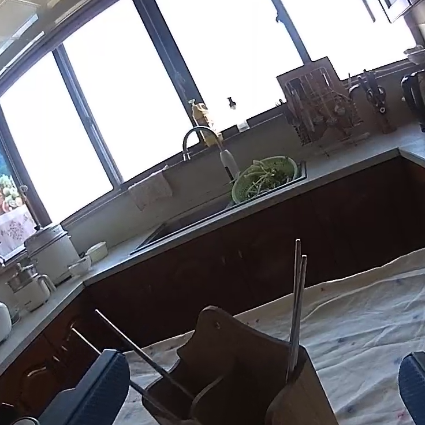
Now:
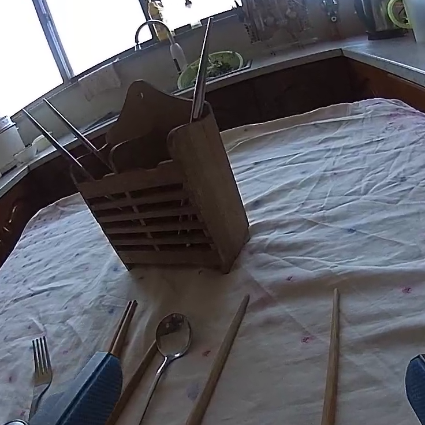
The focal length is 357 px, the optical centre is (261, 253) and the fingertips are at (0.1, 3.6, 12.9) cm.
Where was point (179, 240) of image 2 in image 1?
out of view
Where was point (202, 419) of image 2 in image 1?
out of view
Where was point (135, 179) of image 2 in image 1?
out of view
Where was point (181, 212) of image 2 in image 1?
out of view
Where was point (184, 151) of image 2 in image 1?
[285, 422]
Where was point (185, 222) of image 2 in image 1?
out of view
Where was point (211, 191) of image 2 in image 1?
out of view
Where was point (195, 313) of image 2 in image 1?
out of view
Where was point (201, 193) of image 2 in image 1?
out of view
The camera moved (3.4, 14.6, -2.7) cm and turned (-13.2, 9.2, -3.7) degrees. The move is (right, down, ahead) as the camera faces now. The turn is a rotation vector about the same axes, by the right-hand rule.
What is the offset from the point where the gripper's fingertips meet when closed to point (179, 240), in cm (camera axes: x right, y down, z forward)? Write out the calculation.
Same point in image 1: out of view, so can't triangulate
Depth ≈ 32.8 cm
Right of the camera ≈ -7.7 cm
Down from the camera ≈ -1.3 cm
From the fingertips = (right, down, depth) - fingertips = (-7.7, -1.3, 32.8) - (0.1, 3.6, 12.9) = (-7.8, -4.9, 19.9) cm
If I closed now, would that point be between the fingertips? no
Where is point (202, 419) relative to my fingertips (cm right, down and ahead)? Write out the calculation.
Same point in image 1: out of view, so can't triangulate
Depth ≈ 21.1 cm
Right of the camera ≈ -3.8 cm
Down from the camera ≈ 10.7 cm
From the fingertips = (right, down, depth) - fingertips = (-3.8, 10.7, 21.1) - (0.1, 3.6, 12.9) = (-3.9, 7.1, 8.2) cm
If I closed now, would that point be between the fingertips? no
